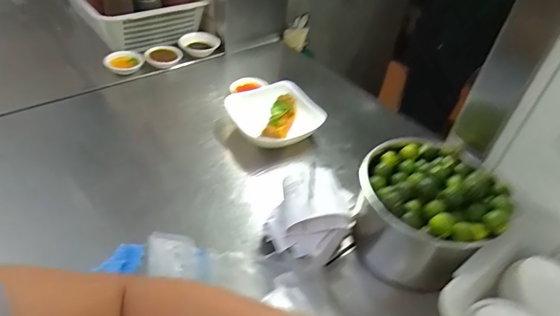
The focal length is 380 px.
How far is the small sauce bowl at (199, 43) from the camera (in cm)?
91.7
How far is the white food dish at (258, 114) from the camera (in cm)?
71.2
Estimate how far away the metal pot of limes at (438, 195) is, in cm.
50.4
